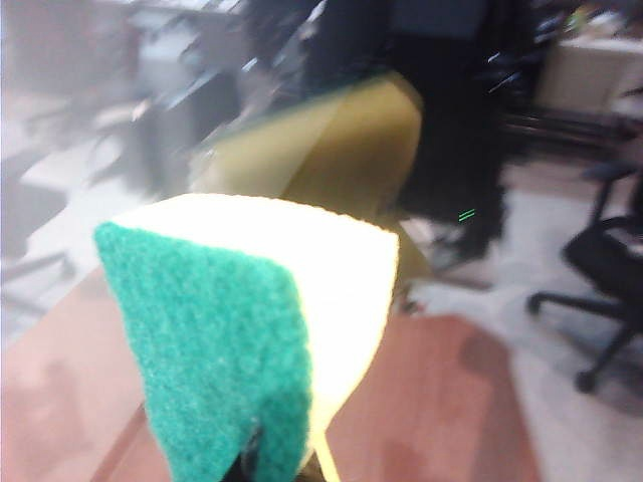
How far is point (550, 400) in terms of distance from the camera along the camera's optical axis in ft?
4.774

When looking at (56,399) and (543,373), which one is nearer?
(56,399)

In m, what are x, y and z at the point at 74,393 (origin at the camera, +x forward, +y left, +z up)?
(0.620, 0.341, -0.207)

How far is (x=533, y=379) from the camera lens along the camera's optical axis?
1.524 metres

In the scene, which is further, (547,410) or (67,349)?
(547,410)

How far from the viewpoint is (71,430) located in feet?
1.889

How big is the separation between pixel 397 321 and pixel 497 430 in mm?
223

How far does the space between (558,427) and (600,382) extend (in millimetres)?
279

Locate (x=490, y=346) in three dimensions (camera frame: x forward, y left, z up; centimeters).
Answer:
(73.7, -26.3, -17.3)

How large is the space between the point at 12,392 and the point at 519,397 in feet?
2.300

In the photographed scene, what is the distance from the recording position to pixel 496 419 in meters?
0.628

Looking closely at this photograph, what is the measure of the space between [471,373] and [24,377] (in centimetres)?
63.9

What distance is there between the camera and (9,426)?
0.573 m

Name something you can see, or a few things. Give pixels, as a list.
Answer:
- sponge (261,322)

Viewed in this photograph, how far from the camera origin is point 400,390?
65.4 cm

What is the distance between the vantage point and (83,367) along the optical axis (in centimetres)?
65.7

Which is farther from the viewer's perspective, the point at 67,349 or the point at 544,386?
the point at 544,386

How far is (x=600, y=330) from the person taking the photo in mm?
1725
